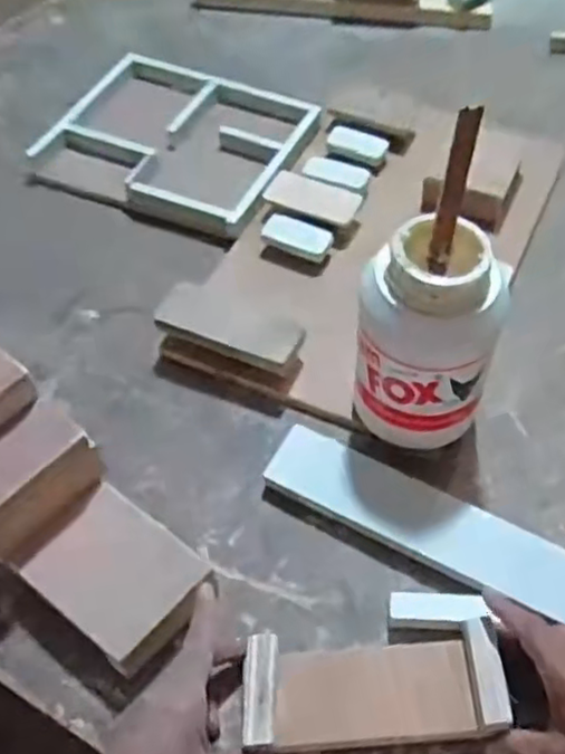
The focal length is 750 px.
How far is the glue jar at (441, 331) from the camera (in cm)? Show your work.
Opposite edges: (459, 217), (420, 450)
Actual size ≈ 16.6 cm
Size in pixels = sqrt((459 - 420)^2 + (450 - 217)^2) = 236 px
Distance = focal length * actual size / size in pixels = 750 * 16.6 / 236 = 52.8 cm
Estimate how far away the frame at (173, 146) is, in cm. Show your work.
Opposite edges: (27, 158), (320, 108)
Actual size ≈ 28.9 cm
Size in pixels = sqrt((320 - 27)^2 + (158 - 108)^2) = 297 px
Distance = focal length * actual size / size in pixels = 750 * 28.9 / 297 = 73.0 cm
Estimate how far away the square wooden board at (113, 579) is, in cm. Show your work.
Opposite edges: (66, 523), (177, 631)
Actual size ≈ 9.9 cm
Size in pixels = sqrt((177 - 66)^2 + (631 - 523)^2) = 155 px
Distance = focal length * actual size / size in pixels = 750 * 9.9 / 155 = 47.9 cm
